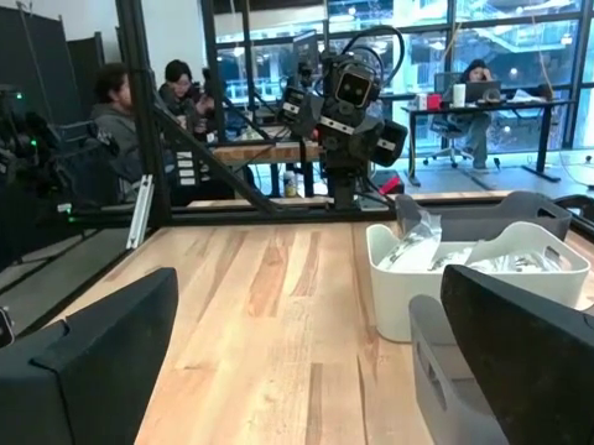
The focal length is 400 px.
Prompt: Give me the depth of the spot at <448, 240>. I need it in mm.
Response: Looks like 498 millimeters.

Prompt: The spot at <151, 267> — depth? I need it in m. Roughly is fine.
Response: I'd estimate 0.61 meters.

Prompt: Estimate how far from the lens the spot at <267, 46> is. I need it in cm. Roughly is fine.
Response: The camera is 371 centimeters from the spot at <267, 46>.

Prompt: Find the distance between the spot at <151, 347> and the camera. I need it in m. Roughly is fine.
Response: Roughly 0.09 meters from the viewpoint.

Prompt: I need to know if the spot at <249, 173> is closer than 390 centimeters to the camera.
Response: yes

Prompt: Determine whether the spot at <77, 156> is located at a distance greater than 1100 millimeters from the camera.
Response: no

